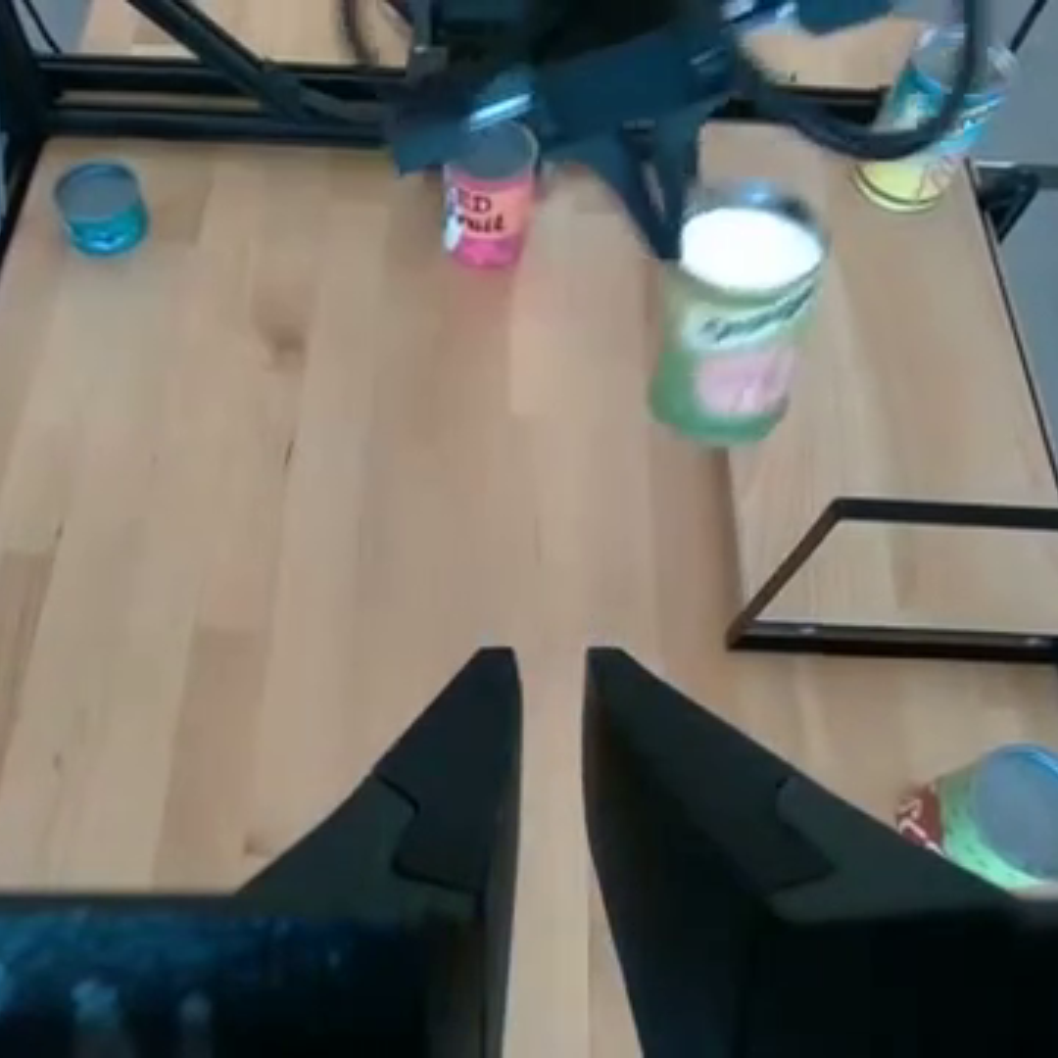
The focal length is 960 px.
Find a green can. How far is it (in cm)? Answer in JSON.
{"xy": [750, 263], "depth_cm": 40.0}
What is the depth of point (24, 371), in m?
0.66
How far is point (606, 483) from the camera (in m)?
0.63
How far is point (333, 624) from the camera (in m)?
0.58
